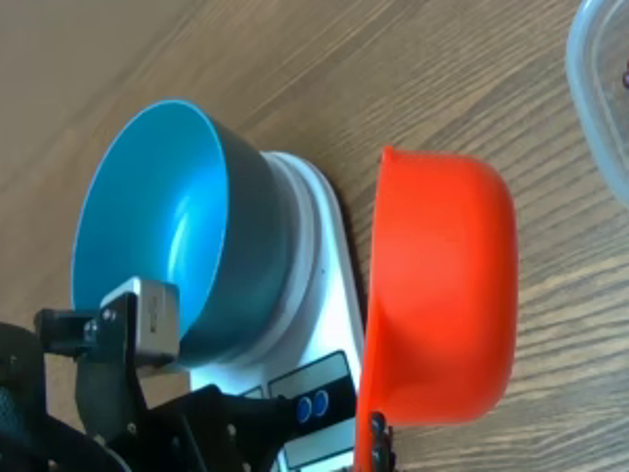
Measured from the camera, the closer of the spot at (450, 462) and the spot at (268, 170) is the spot at (450, 462).
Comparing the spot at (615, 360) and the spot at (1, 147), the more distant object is the spot at (1, 147).
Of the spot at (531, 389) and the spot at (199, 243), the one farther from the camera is the spot at (199, 243).
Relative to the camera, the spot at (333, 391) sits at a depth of thirty-nine centimetres.
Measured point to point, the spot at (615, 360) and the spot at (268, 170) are twenty-two centimetres apart.
